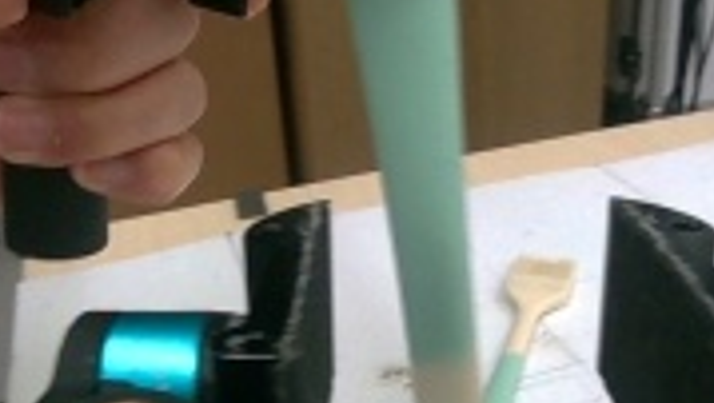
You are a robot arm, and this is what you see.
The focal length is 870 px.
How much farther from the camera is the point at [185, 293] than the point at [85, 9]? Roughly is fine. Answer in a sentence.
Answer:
Behind the point at [85, 9], at a greater camera distance, sits the point at [185, 293], by 11 inches.
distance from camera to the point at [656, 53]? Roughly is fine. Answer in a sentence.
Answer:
From the lens, the point at [656, 53] is about 83 inches away.
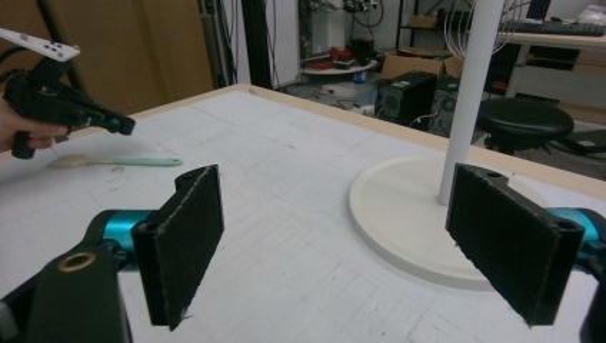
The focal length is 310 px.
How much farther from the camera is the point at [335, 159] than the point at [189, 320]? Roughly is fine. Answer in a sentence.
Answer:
Behind the point at [189, 320], at a greater camera distance, sits the point at [335, 159], by 8 inches.
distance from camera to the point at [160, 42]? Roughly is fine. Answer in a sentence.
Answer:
From the lens, the point at [160, 42] is about 71 inches away.
